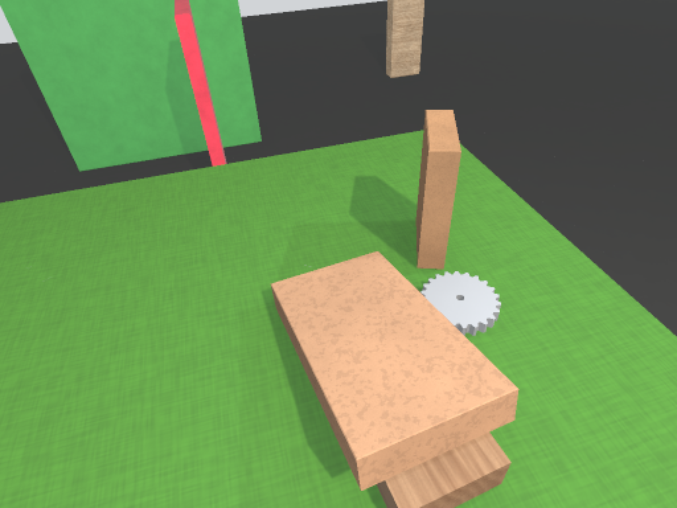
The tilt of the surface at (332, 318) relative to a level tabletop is 11 degrees.
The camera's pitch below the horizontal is 40 degrees.
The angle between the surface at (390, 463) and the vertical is 11 degrees.
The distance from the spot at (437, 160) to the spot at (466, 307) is 9.4 cm.
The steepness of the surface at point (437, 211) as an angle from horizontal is 90 degrees.
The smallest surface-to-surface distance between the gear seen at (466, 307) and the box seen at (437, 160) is 1.0 cm.
